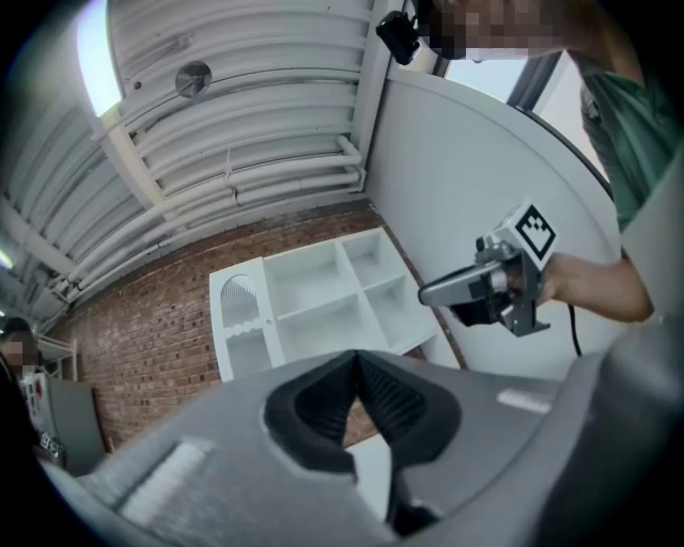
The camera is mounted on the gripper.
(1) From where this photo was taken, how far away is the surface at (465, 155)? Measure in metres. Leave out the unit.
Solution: 0.631
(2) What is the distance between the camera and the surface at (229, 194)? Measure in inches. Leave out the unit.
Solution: 39.5
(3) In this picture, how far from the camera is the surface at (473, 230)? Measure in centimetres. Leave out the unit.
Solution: 75.5
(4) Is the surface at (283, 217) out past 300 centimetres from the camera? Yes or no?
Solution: no
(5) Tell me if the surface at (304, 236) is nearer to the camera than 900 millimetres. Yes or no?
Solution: no
